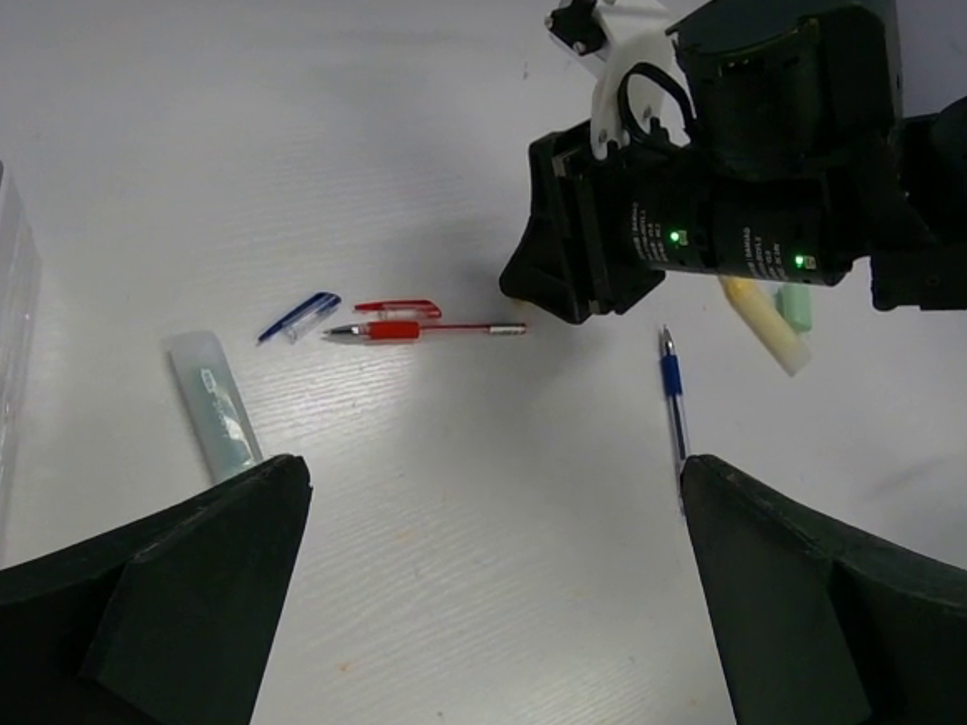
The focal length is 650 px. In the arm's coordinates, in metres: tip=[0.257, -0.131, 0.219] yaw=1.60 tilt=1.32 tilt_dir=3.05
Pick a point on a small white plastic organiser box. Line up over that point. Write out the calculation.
Small white plastic organiser box: pixel (10, 266)
Going straight down, the gripper lands at: (341, 579)
Error right in the picture ≈ -0.154 m
Error up in the picture ≈ 0.111 m
Picture right, in the arm's axes = (cos(yaw), sin(yaw)) = (cos(1.60), sin(1.60)) = (-0.029, 1.000)
Picture up, in the arm's axes = (-sin(yaw), cos(yaw)) = (-1.000, -0.029)
Move = error right × picture right + error up × picture up = -0.154 × (-0.029, 1.000) + 0.111 × (-1.000, -0.029) = (-0.107, -0.157) m
New position = tip + move = (0.257, -0.131) + (-0.107, -0.157) = (0.150, -0.288) m
Distance to move = √((-0.107)² + (-0.157)²) = 0.190 m
Lined up already (within 0.02 m)? 0.190 ≥ 0.02, so no
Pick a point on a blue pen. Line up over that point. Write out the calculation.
Blue pen: pixel (320, 304)
Going straight down, the gripper lands at: (341, 579)
Error right in the picture ≈ -0.027 m
Error up in the picture ≈ 0.147 m
Picture right, in the arm's axes = (cos(yaw), sin(yaw)) = (cos(1.60), sin(1.60)) = (-0.029, 1.000)
Picture up, in the arm's axes = (-sin(yaw), cos(yaw)) = (-1.000, -0.029)
Move = error right × picture right + error up × picture up = -0.027 × (-0.029, 1.000) + 0.147 × (-1.000, -0.029) = (-0.146, -0.031) m
New position = tip + move = (0.257, -0.131) + (-0.146, -0.031) = (0.111, -0.162) m
Distance to move = √((-0.146)² + (-0.031)²) = 0.149 m
Lined up already (within 0.02 m)? 0.149 ≥ 0.02, so no
